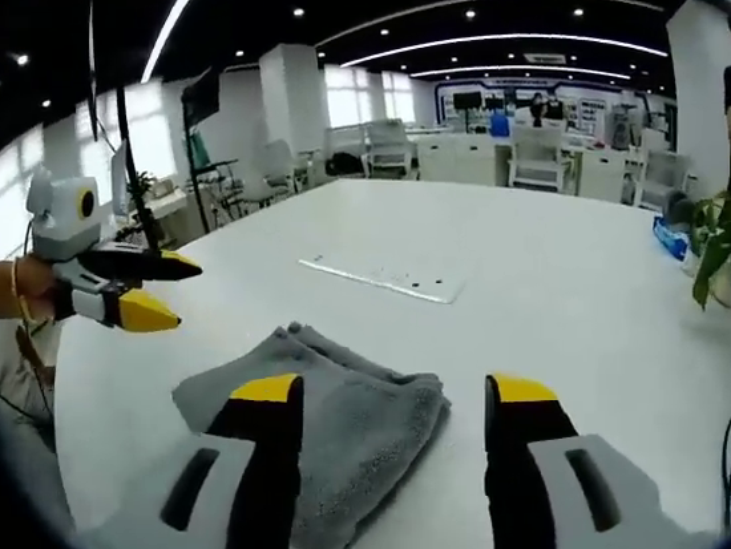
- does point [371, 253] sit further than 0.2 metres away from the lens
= Yes.
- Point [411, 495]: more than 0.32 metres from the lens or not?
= No.
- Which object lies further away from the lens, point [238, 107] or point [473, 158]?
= point [238, 107]
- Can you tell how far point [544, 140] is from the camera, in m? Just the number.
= 1.9
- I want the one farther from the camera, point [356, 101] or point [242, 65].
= point [356, 101]
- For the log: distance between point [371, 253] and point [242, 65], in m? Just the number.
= 5.5
